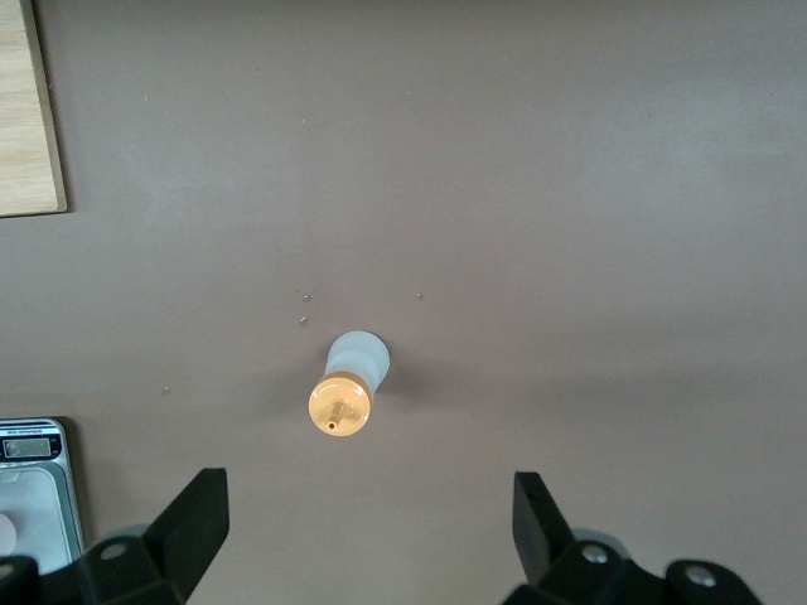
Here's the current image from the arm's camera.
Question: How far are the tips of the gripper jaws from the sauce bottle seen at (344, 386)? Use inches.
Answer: 9.9

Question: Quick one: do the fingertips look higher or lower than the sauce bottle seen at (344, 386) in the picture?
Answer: lower

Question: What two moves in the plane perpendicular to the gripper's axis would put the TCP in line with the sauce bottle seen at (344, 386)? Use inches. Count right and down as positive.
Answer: [-1.5, 1.5]

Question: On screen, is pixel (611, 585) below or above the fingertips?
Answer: below

